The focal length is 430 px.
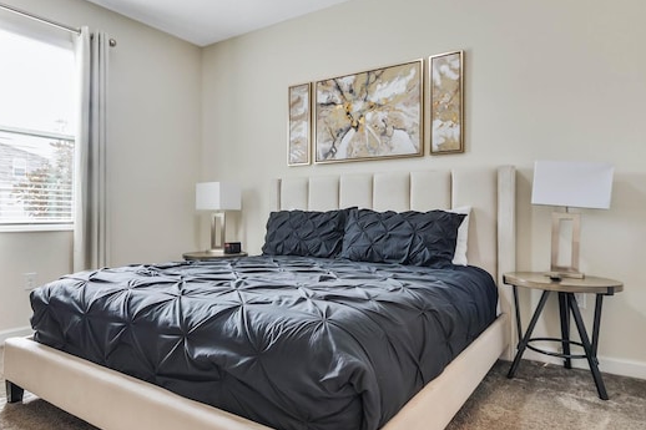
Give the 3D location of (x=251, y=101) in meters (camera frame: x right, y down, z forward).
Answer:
(-0.70, -1.10, 4.18)

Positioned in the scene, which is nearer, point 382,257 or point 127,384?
point 127,384

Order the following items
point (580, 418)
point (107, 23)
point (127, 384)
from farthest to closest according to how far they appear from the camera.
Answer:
1. point (107, 23)
2. point (580, 418)
3. point (127, 384)

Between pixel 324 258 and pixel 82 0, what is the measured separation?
2.92 metres

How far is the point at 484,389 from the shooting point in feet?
7.54

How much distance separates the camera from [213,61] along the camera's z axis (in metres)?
4.49

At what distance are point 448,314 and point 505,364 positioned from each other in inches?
49.4

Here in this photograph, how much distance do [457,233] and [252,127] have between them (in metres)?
2.29

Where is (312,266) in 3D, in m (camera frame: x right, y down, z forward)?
(-0.06, 0.30, 2.51)

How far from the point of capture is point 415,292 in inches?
68.9

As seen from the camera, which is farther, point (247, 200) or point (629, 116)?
point (247, 200)

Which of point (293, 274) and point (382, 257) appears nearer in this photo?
point (293, 274)

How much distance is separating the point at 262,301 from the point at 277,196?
2388mm

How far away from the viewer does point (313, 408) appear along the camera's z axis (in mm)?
1122

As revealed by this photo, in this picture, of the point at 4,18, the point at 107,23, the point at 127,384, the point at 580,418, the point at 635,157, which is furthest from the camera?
the point at 107,23

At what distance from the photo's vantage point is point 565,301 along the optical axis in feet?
8.53

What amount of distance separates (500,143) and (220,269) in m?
2.01

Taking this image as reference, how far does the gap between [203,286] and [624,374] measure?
96.0 inches

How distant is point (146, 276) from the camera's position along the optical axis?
80.8 inches

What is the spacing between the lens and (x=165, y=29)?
4.11 metres

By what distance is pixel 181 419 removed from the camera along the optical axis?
1.31 m

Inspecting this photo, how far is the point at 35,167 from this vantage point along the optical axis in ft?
10.5

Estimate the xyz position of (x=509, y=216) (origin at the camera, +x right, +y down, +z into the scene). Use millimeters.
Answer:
(1178, 9, 2784)
